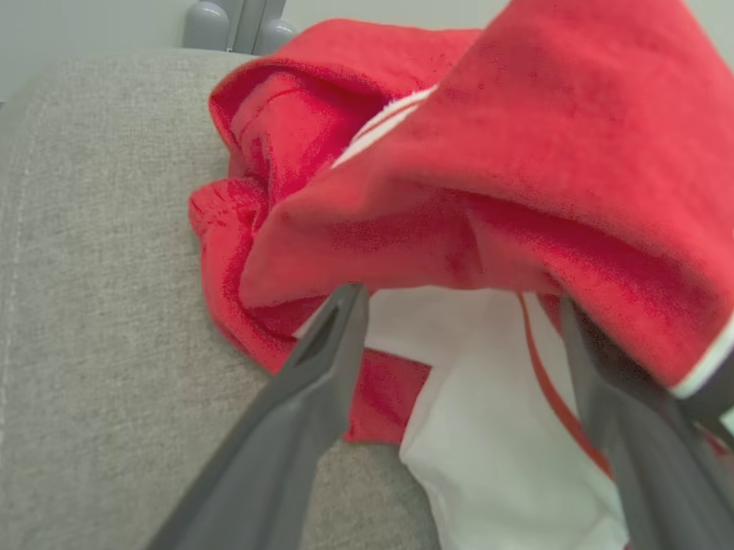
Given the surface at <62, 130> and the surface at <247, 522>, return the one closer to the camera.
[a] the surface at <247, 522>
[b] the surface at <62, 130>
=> [a]
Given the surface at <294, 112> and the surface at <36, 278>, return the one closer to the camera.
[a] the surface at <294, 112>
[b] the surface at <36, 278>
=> [a]
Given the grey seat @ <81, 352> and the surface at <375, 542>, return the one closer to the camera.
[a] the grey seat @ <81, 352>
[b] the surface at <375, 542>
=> [b]
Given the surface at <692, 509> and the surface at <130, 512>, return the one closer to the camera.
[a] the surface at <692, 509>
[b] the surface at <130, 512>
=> [a]
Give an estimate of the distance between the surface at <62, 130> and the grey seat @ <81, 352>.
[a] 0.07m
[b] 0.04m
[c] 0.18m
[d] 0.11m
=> [d]
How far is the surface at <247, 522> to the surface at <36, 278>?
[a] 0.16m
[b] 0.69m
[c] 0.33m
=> [a]
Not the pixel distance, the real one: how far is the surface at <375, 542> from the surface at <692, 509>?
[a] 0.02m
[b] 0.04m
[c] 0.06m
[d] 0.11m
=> [d]
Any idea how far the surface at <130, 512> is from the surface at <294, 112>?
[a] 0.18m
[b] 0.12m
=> [b]
